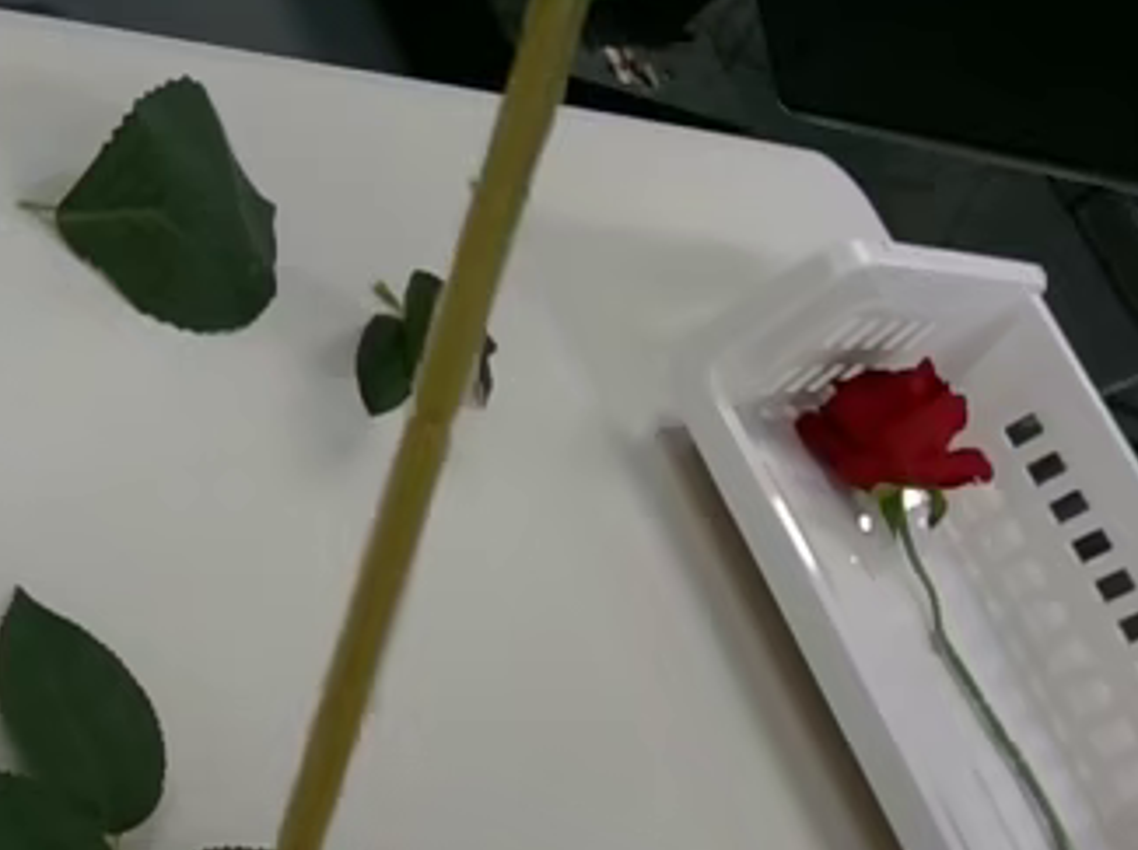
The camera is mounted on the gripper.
Estimate the large leaf at (166, 211)'s real width, not how big it looks in the image. Report lengths in meters. Answer: about 0.082 m
gripper aperture needed for the red flower at (870, 428)? Report lengths in meters. Answer: about 0.082 m
Could you estimate how far the pale green stem at (894, 505) is from the camera? Report lengths in meters. Answer: about 0.750 m
What's the distance to the red flower at (870, 428) from the camera position? Report lengths in meters. Answer: about 0.714 m
For the log: distance between the pale green stem at (894, 505) and the red flower at (870, 428)? Report lengths in meters. Answer: about 0.059 m
At what distance from the camera does the large leaf at (166, 211) appear? Report lengths in meters. Answer: about 0.477 m
